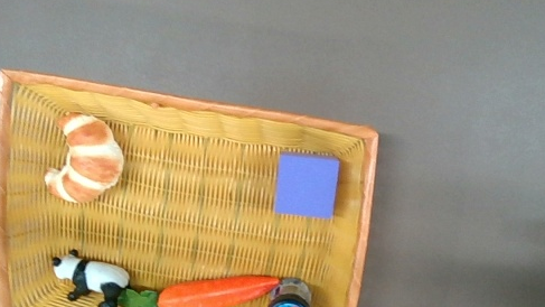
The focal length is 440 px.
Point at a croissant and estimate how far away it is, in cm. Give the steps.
Pixel: (91, 171)
Opposite edges: (76, 202), (96, 119)
Size in pixels = √((96 − 76)² + (202 − 119)²) = 85 px
Real size ≈ 9.3 cm
Distance from the camera = focal length × real size ÷ size in pixels = 440 × 9.3 ÷ 85 = 48.1 cm
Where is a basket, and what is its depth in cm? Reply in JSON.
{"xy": [188, 214], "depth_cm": 51.4}
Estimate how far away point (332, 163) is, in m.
0.434
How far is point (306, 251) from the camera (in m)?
0.514
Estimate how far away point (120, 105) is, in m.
0.460
